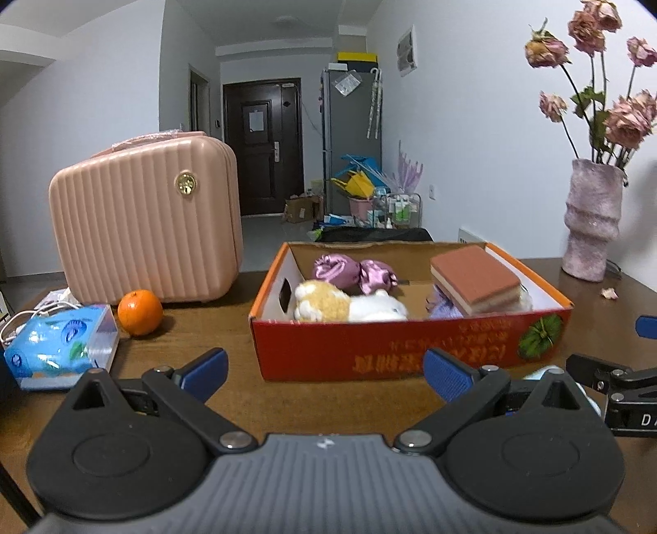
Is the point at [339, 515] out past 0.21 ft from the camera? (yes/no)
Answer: No
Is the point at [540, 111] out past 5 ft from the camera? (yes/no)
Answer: No
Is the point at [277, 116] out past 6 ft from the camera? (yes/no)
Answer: Yes
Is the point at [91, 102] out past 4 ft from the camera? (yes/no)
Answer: Yes
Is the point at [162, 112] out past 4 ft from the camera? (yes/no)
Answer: Yes
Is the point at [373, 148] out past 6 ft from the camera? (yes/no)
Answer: Yes
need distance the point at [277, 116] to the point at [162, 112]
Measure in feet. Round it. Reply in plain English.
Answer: The straight-line distance between the point at [277, 116] and the point at [162, 112] is 8 ft.
